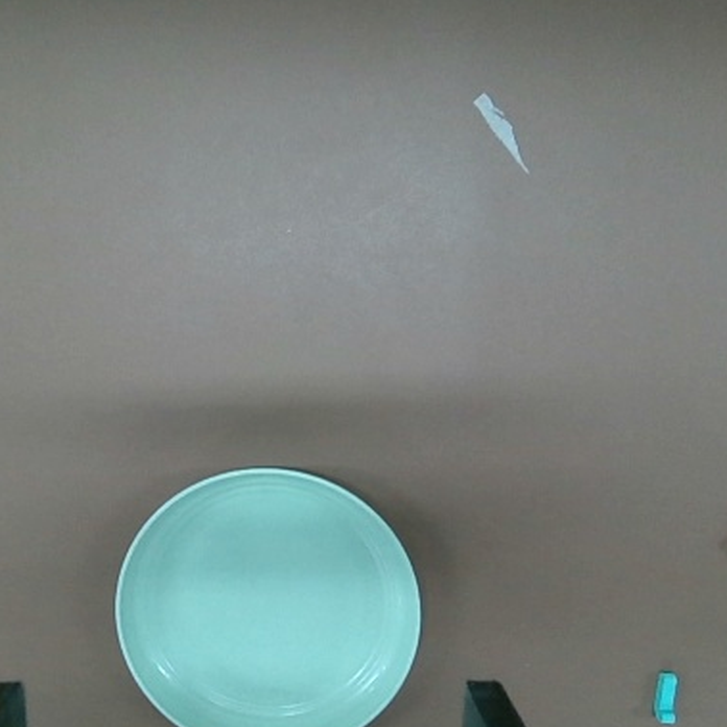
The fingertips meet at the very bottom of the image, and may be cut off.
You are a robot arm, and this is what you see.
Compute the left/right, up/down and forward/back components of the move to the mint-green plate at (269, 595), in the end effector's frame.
left 0.7 centimeters, down 8.7 centimeters, forward 32.9 centimeters

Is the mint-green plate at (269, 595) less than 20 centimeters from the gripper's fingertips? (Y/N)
N

